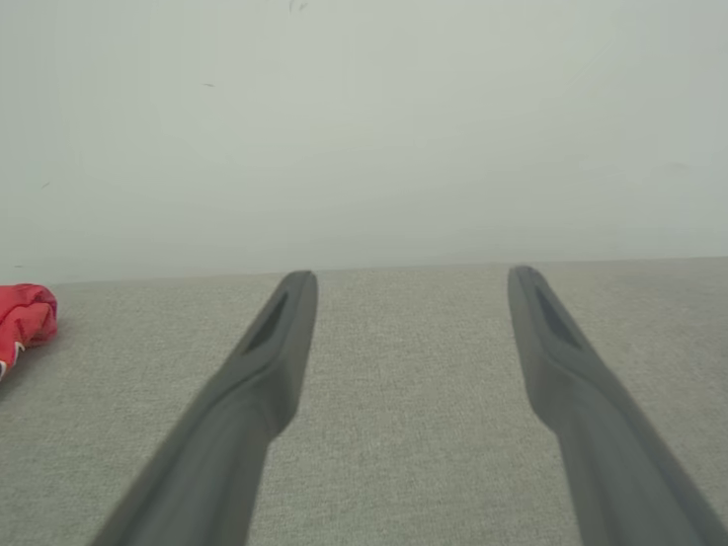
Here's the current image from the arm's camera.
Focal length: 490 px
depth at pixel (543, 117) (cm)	62
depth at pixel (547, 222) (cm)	69
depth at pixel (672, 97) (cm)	61
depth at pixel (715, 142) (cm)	64
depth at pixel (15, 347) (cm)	35
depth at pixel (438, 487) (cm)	26
